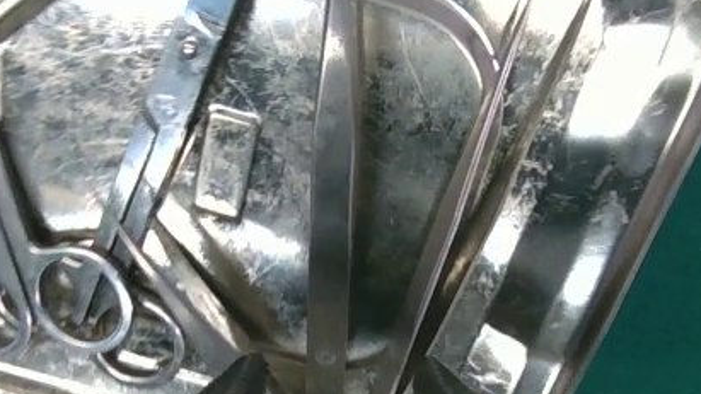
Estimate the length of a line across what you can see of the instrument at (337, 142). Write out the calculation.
Physical size ≈ 1.1 cm
Opposite edges: (312, 141), (360, 144)
Size in pixels = √((360 − 312)² + (144 − 141)²) = 48 px
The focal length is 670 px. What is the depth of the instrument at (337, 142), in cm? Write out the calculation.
Distance from the camera = focal length × physical size ÷ size in pixels = 670 × 1.1 ÷ 48 = 15.4 cm
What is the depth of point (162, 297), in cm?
17.0
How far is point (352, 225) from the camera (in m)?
0.158
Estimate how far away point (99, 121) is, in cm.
15.3
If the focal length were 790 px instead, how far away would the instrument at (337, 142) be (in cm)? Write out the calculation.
Distance from the camera = focal length × physical size ÷ size in pixels = 790 × 1.1 ÷ 48 = 18.1 cm
